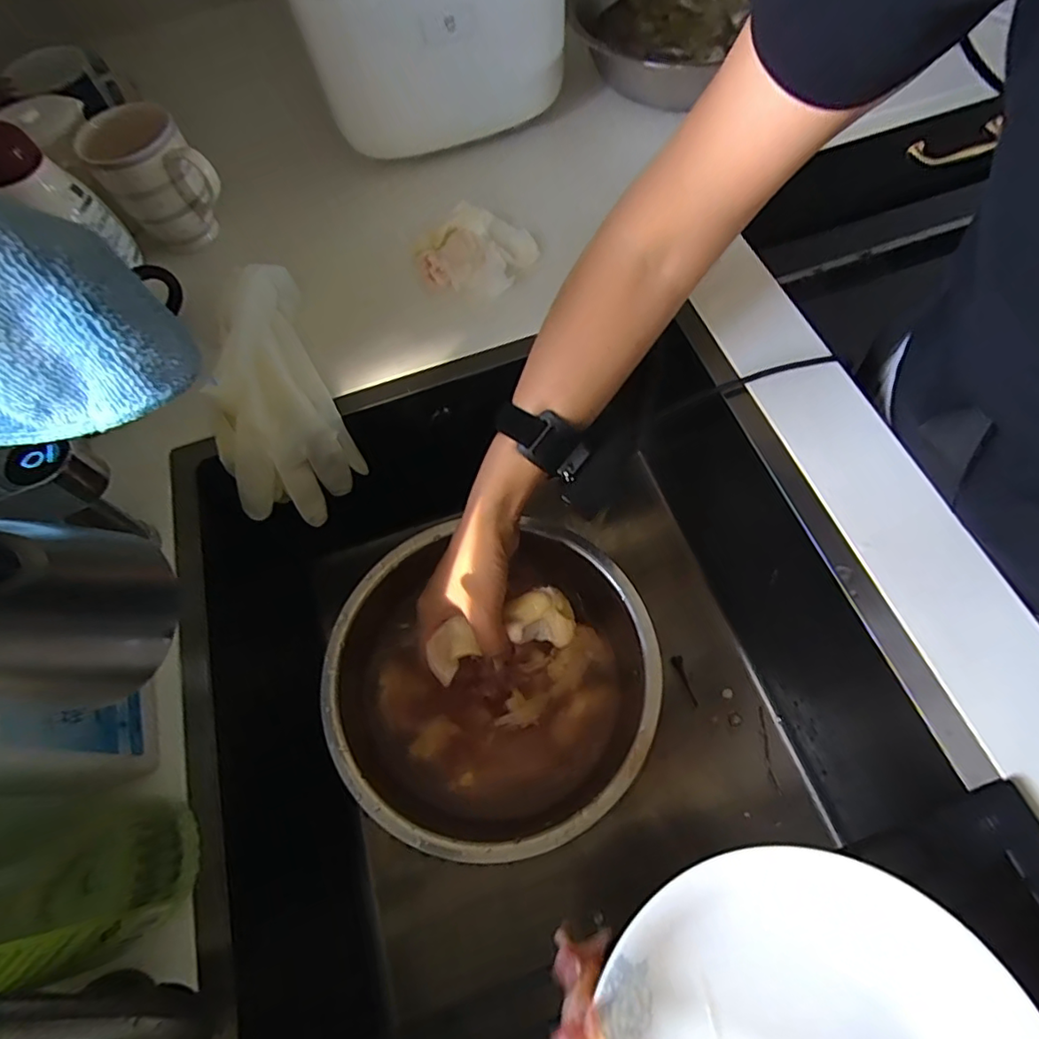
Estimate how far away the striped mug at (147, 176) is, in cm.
51.6
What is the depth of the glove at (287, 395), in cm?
47.7
